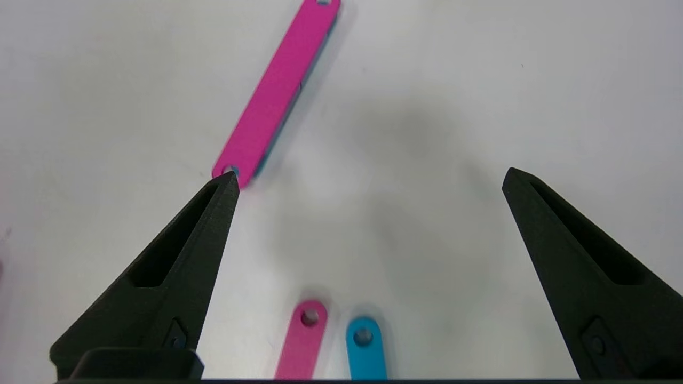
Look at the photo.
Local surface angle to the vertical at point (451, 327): 90 deg
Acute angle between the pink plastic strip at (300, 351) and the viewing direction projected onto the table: 12 deg
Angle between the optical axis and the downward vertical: 10 deg
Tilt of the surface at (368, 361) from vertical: 88 deg
